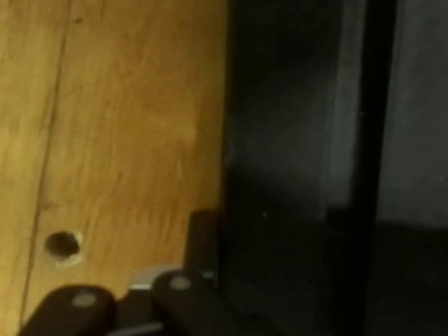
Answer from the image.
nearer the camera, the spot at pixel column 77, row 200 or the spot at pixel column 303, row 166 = The spot at pixel column 303, row 166
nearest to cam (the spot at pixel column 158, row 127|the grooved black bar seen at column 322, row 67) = The grooved black bar seen at column 322, row 67
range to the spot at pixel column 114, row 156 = 0.16 m
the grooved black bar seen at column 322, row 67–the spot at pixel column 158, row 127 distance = 0.05 m
